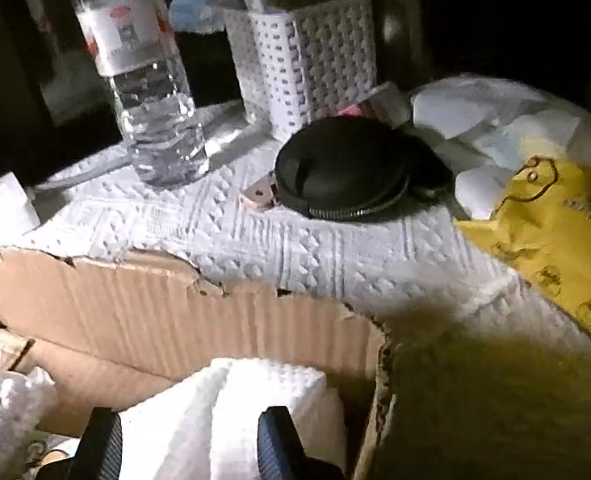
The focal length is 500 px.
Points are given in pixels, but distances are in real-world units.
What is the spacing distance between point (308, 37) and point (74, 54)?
257 millimetres

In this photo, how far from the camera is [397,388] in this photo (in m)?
0.224

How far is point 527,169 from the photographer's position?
0.264 meters

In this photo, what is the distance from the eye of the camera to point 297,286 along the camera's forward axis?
282mm

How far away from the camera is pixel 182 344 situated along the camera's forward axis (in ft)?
0.698

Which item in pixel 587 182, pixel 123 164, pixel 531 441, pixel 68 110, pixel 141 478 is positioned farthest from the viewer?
pixel 68 110

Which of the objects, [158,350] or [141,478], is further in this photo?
[158,350]

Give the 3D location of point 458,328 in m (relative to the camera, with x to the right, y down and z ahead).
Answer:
(0.086, 0.044, 0.247)

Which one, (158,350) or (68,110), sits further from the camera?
(68,110)

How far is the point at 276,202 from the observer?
0.341 m

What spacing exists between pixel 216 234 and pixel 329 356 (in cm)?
16.2

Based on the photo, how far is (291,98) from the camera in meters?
0.377

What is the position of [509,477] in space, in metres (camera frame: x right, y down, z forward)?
(0.097, 0.096, 0.183)

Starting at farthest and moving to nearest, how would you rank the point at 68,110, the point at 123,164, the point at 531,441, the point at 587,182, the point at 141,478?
1. the point at 68,110
2. the point at 123,164
3. the point at 587,182
4. the point at 531,441
5. the point at 141,478

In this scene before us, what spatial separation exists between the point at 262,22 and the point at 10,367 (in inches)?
11.45

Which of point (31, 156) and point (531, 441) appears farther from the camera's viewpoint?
point (31, 156)

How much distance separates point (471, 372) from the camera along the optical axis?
0.742ft

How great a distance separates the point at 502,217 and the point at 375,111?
16.2 centimetres

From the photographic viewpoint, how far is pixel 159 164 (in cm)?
36.6

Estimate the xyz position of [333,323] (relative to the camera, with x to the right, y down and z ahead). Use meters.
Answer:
(0.014, 0.030, 0.178)

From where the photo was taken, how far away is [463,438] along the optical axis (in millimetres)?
200

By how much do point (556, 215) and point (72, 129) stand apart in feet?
1.488

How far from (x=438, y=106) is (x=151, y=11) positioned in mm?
223
